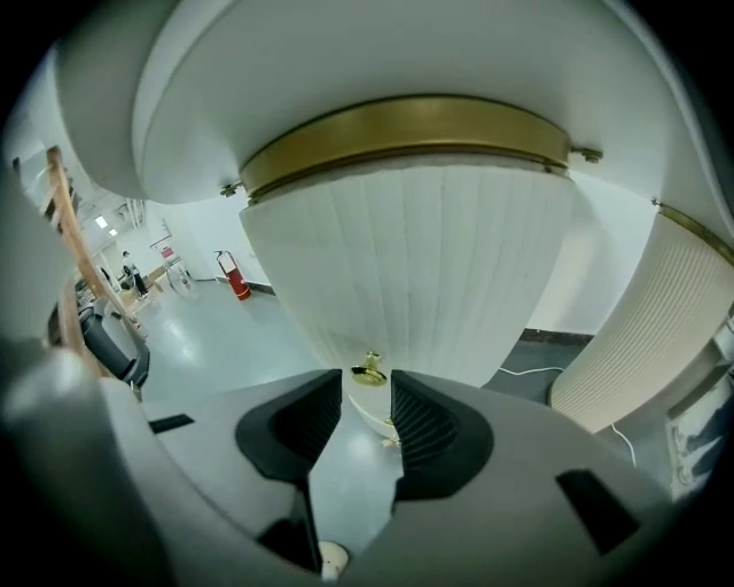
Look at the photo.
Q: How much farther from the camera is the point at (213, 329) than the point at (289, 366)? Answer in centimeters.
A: 34.3 cm.
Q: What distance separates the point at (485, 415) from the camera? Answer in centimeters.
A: 5.1 cm.
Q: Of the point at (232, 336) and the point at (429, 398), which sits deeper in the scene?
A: The point at (232, 336).
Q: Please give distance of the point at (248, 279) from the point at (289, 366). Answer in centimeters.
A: 107.4 cm.
